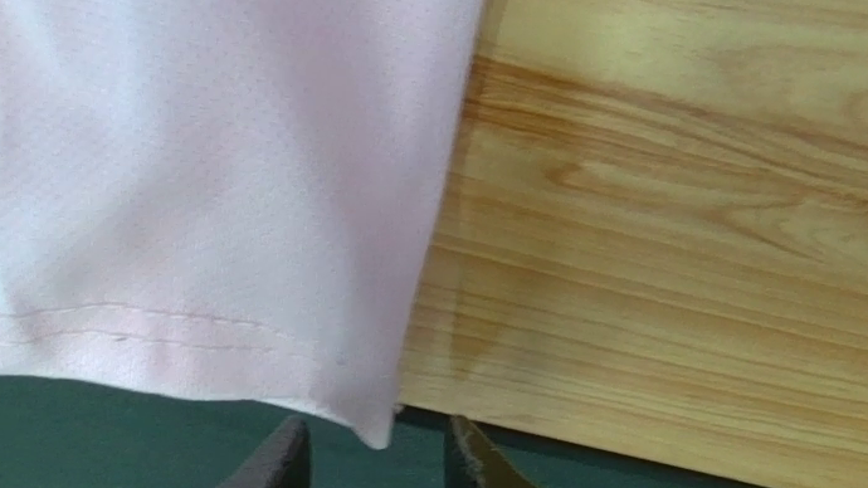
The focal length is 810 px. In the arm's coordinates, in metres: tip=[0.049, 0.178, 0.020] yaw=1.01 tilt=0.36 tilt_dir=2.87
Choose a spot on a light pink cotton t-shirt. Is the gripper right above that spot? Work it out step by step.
Light pink cotton t-shirt: pixel (29, 125)
Going straight down, the gripper lands at: (386, 409)
Gap right in the picture: about -0.057 m
Gap up in the picture: about 0.054 m
Picture right, in the arm's axes = (cos(yaw), sin(yaw)) = (cos(1.01), sin(1.01)) = (0.532, 0.847)
Picture up, in the arm's axes = (-sin(yaw), cos(yaw)) = (-0.847, 0.532)
Move = gap right * picture right + gap up * picture up = -0.057 * (0.532, 0.847) + 0.054 * (-0.847, 0.532) = (-0.076, -0.020) m
New position = tip + move = (0.049, 0.178) + (-0.076, -0.020) = (-0.027, 0.158) m
Length of the move = sqrt((-0.076)^2 + (-0.020)^2) = 0.079 m
Lined up (within 0.02 m)? 0.079 >= 0.02, so no
